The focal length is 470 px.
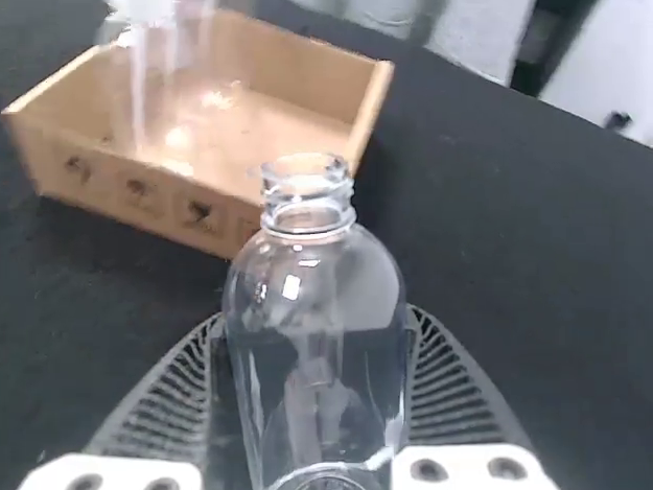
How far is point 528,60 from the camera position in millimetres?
1191

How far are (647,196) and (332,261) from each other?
331 millimetres

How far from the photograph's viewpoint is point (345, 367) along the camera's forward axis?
0.102 metres

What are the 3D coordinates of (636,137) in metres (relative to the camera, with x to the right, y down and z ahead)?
(0.645, -0.224, 0.995)

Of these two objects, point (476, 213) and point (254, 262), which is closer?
point (254, 262)

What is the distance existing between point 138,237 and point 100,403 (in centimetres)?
8.3

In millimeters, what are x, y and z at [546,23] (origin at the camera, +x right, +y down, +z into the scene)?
(521, -524, 1128)

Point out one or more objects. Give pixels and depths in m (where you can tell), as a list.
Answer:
- cardboard box [337, 99]: 0.324 m
- uncapped clear bottle [311, 309]

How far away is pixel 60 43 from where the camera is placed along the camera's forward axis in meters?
0.342

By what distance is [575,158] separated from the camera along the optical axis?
0.354m

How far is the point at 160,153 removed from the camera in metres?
0.274

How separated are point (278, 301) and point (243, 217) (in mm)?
118

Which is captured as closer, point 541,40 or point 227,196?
point 227,196

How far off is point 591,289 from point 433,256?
95 mm

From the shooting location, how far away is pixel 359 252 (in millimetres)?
105

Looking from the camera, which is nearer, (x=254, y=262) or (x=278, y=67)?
(x=254, y=262)

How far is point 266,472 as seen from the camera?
115mm

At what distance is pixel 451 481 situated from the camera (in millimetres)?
73
